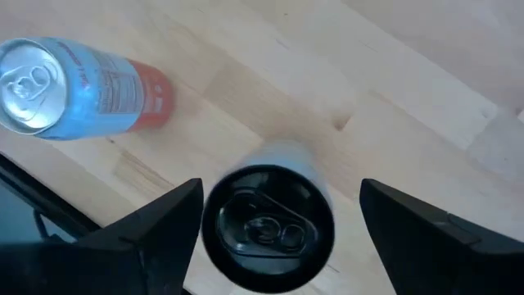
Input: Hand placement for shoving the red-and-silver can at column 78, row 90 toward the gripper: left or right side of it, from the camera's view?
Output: Left
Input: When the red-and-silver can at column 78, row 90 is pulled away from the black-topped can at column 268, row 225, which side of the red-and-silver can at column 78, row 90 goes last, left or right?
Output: Right
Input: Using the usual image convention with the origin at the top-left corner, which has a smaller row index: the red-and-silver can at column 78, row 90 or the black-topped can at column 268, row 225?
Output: The red-and-silver can
